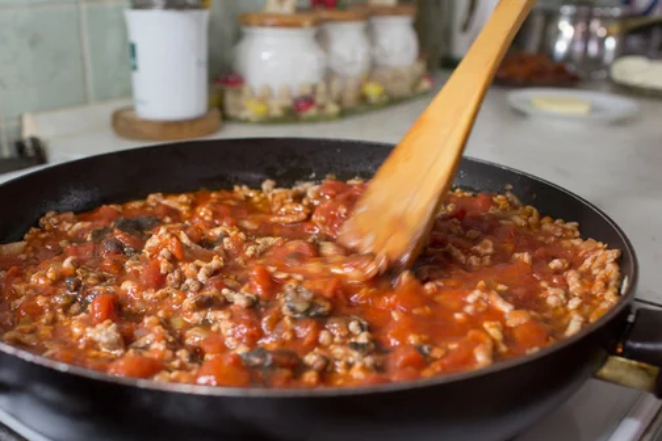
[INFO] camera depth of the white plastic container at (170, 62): 1.2 m
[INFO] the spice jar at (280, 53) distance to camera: 1.3 m
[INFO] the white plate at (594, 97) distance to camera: 1.5 m
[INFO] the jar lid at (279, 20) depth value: 1.3 m
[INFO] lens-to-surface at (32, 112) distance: 1.2 m
